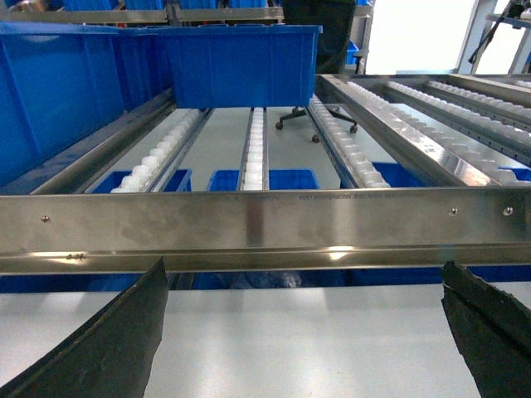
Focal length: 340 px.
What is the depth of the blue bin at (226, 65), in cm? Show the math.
Real size ≈ 31.3 cm
Endpoints: (172, 67), (314, 64)
Size in the image = √((314 - 172)² + (67 - 64)²) = 142 px
Distance = focal length · real size / size in the image = 340 · 31.3 / 142 = 74.9 cm
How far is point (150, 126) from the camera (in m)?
0.660
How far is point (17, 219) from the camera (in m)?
0.317
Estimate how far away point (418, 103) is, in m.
0.945
